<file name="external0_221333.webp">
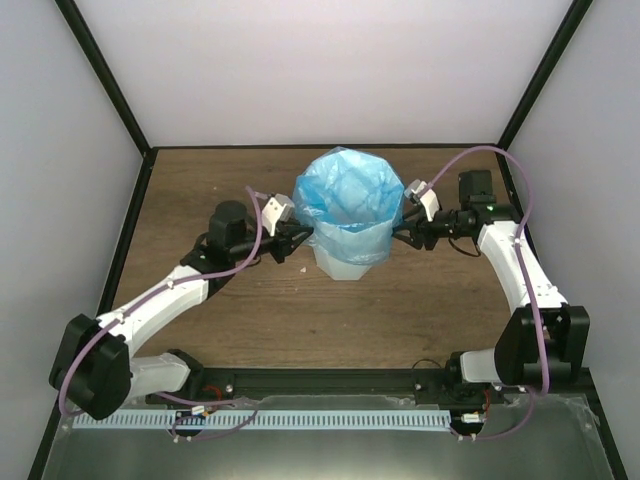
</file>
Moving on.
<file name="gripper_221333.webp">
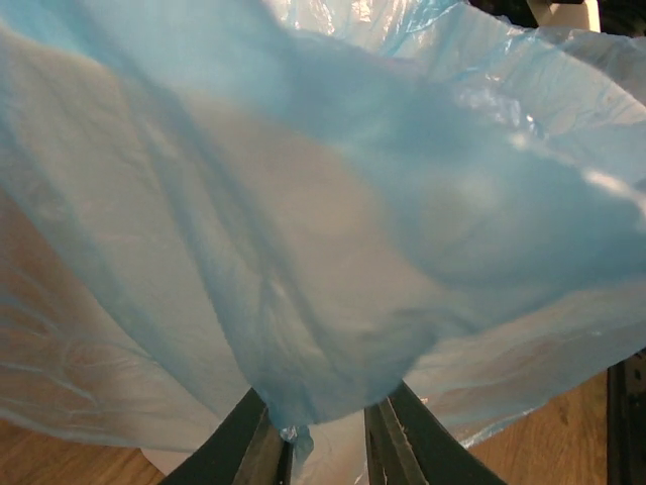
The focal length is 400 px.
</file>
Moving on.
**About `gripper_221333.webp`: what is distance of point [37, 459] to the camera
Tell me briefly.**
Point [37, 459] is at a depth of 253mm.

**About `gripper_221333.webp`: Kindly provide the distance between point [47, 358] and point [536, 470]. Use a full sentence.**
The direct distance between point [47, 358] and point [536, 470] works out to 393mm.

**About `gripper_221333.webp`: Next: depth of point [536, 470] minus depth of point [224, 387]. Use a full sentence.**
The camera's distance to point [536, 470] is greater than its distance to point [224, 387] by 102mm.

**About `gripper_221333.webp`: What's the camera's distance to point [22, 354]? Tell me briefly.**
The camera sees point [22, 354] at a depth of 240mm.

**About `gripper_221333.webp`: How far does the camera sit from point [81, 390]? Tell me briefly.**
Measured from the camera, point [81, 390] is 249mm away.

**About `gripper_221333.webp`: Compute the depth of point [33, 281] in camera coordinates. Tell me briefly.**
The depth of point [33, 281] is 240mm.

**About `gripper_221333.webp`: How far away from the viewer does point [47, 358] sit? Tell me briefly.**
The camera depth at point [47, 358] is 244mm.

